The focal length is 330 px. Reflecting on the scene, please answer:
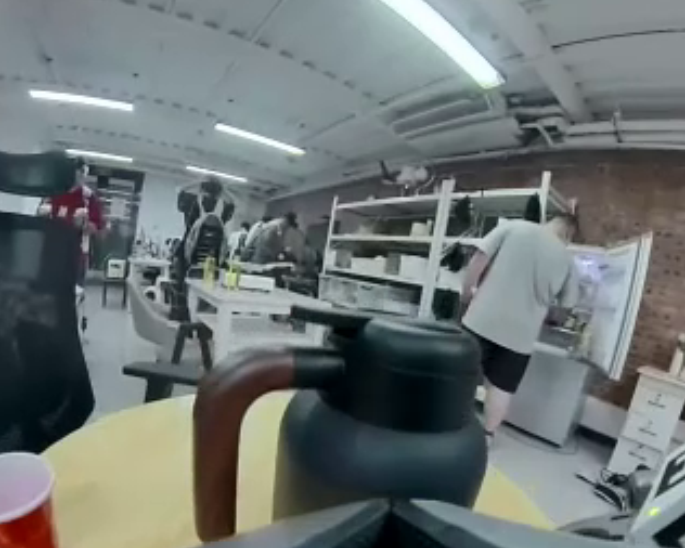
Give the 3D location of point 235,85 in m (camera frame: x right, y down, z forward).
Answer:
(-1.303, -2.284, 3.803)

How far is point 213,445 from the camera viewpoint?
13.2cm

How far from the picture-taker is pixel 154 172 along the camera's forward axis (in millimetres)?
5671

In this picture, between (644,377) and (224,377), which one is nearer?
(224,377)

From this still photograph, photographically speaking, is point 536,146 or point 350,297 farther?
point 350,297

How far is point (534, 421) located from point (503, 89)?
3.036 metres

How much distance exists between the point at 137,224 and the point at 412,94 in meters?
5.042

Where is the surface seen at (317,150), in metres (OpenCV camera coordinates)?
(-0.429, -2.047, 5.473)

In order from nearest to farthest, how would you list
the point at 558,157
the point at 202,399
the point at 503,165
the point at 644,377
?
1. the point at 202,399
2. the point at 644,377
3. the point at 558,157
4. the point at 503,165

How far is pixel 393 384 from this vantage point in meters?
0.148

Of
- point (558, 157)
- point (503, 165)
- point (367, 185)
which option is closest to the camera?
point (558, 157)

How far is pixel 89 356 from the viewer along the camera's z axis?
8.601ft

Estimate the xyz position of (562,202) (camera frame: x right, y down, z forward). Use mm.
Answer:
(1860, -692, 2496)

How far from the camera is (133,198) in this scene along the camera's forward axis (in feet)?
18.286

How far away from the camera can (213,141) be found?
18.117ft

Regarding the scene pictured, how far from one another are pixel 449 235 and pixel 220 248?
85.55 inches

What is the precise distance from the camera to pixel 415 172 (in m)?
3.619

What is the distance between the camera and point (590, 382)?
2117 millimetres

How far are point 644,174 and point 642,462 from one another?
2.353 metres

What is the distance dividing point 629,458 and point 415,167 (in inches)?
133.91

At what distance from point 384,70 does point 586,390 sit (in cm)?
344.4

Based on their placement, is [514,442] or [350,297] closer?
[514,442]

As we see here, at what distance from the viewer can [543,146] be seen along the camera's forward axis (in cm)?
288.8
